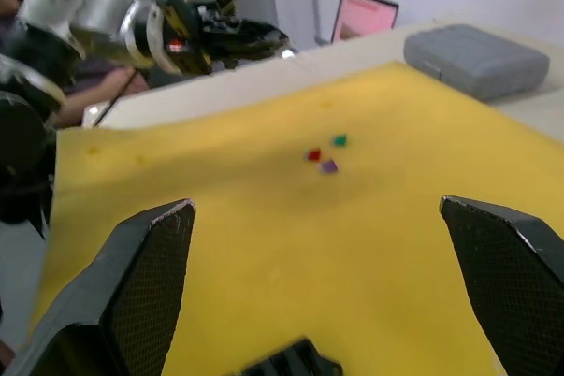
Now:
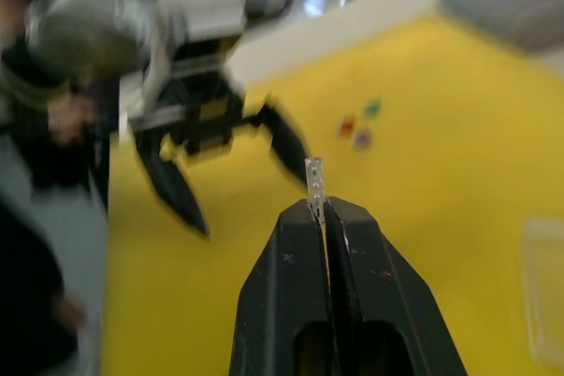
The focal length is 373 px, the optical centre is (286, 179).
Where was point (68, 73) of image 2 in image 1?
moved
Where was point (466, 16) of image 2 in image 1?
[432, 63]
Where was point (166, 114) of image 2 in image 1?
moved
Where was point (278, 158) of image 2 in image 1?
moved
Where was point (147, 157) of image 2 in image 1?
moved
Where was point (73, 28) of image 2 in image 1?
moved
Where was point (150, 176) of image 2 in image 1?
moved
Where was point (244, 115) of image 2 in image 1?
moved
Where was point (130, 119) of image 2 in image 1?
moved
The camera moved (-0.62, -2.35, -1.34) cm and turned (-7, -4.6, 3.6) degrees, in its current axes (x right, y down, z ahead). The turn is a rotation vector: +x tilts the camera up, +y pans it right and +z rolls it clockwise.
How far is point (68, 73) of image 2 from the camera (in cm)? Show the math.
In image 1: it moved, so can't triangulate
Estimated depth ≈ 30.3 cm
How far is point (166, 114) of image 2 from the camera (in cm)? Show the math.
In image 1: it moved, so can't triangulate
Estimated depth ≈ 23.6 cm
